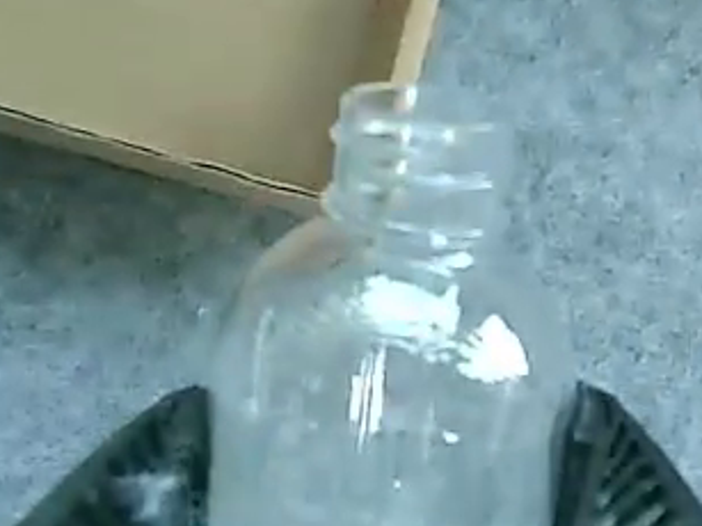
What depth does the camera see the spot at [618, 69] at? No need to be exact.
Approximately 26 cm.
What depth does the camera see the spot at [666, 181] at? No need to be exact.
Approximately 26 cm.
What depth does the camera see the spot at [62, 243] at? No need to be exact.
Approximately 23 cm.
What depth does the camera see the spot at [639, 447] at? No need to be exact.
Approximately 11 cm.
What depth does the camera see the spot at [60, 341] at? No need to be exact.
Approximately 23 cm.
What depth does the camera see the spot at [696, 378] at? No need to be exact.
Approximately 26 cm.
